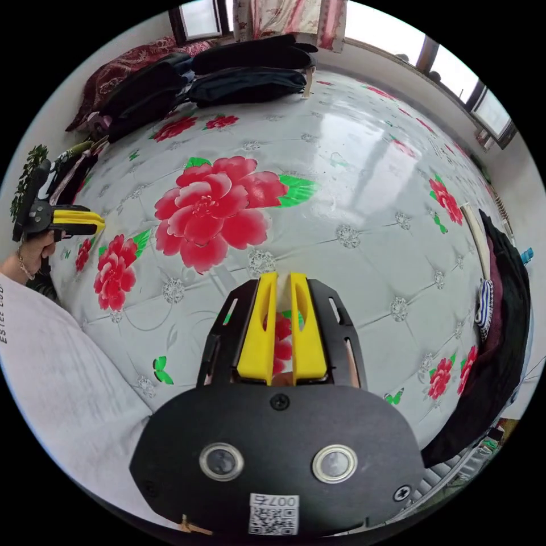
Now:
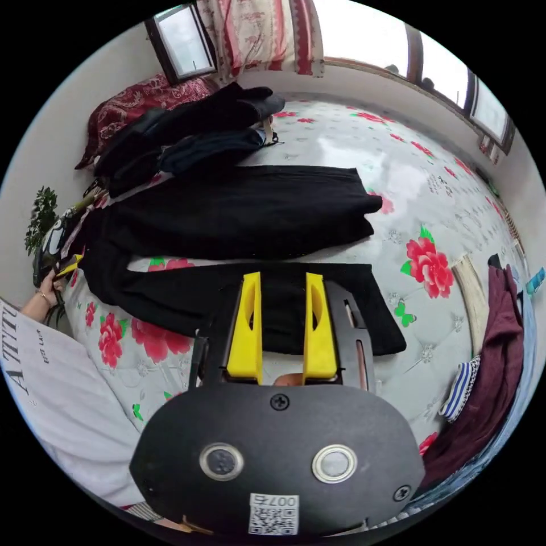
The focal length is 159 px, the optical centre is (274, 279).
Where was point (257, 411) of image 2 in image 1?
on the gripper
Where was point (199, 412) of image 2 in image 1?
on the gripper
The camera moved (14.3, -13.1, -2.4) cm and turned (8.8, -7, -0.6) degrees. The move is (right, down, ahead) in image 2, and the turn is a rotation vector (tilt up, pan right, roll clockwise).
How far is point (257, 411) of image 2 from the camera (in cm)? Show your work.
Match in image 1: it moves with the camera, so can't triangulate
Depth ≈ 4.1 cm
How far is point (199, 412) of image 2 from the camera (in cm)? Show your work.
Match in image 1: it moves with the camera, so can't triangulate
Depth ≈ 3.9 cm
